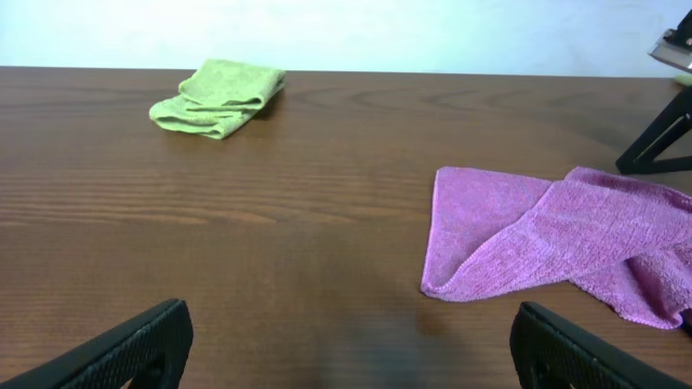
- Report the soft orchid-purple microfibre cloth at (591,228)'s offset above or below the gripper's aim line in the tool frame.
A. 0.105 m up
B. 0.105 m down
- B
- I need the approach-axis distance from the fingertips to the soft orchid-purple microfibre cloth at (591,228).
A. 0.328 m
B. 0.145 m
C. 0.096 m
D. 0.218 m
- D
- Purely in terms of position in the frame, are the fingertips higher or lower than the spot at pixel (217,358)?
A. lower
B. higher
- B
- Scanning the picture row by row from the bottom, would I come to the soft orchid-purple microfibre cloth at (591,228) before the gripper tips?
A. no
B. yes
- A
